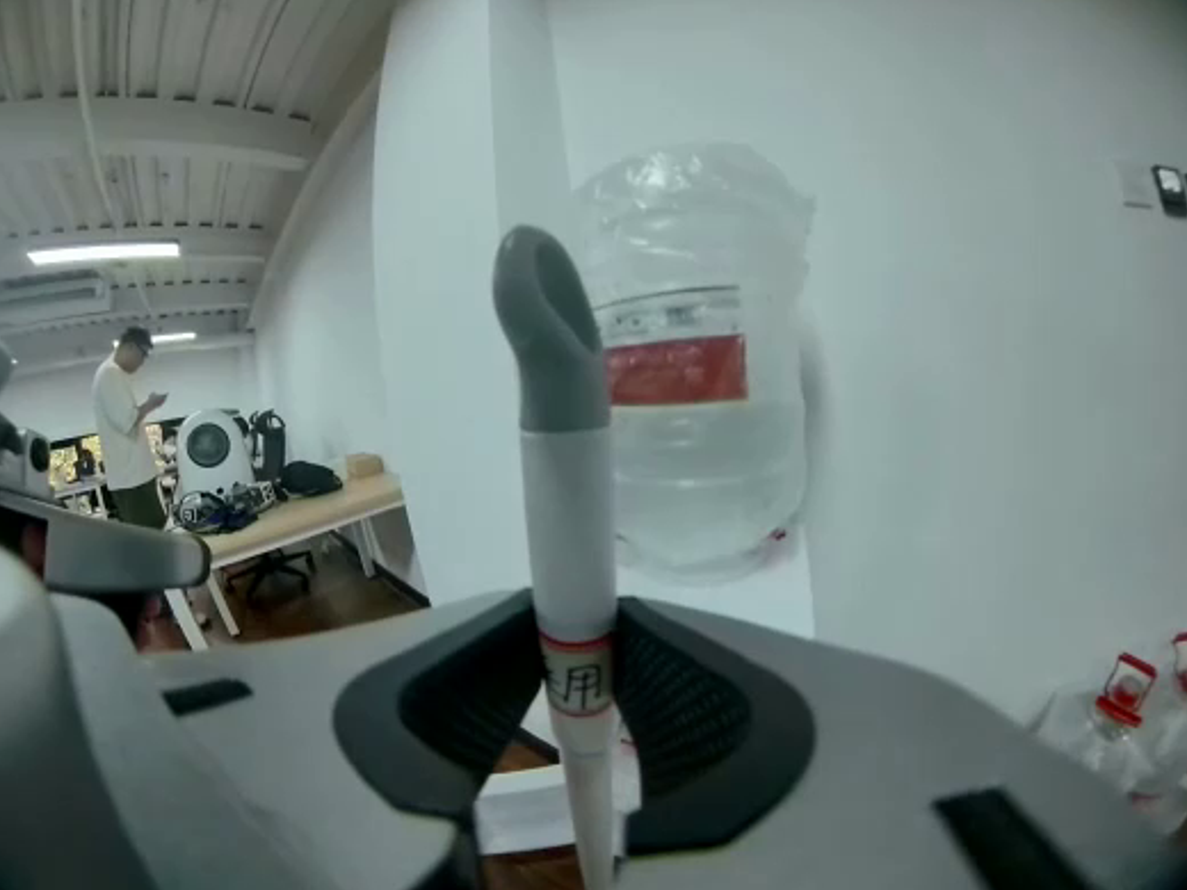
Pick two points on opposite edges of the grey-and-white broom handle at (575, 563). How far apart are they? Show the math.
Actual size ≈ 2.1 cm
Endpoints: (530, 570), (612, 559)
Size in pixels = √((612 − 530)² + (570 − 559)²) = 83 px
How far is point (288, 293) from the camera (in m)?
2.511
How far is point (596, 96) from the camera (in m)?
0.673
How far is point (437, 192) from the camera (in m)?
0.658
